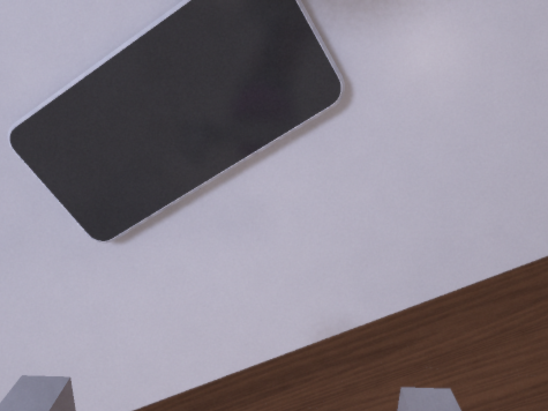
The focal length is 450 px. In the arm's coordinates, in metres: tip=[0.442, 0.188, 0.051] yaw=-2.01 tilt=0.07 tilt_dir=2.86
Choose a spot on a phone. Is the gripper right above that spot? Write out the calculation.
Phone: at (177, 110)
Where the gripper would land: (254, 217)
Error right in the image ≈ -0.037 m
Error up in the image ≈ 0.059 m
Image right, in the arm's axes = (cos(yaw), sin(yaw)) = (cos(-2.01), sin(-2.01)) = (-0.425, -0.905)
Image up, in the arm's axes = (-sin(yaw), cos(yaw)) = (0.905, -0.425)
Move = error right * image right + error up * image up = -0.037 * (-0.425, -0.905) + 0.059 * (0.905, -0.425) = (0.069, 0.008) m
Goal = tip + move = (0.442, 0.188) + (0.069, 0.008) = (0.511, 0.196) m
Distance to move = sqrt(0.069^2 + 0.008^2) = 0.069 m
Lined up (within 0.02 m)? 0.069 >= 0.02, so no
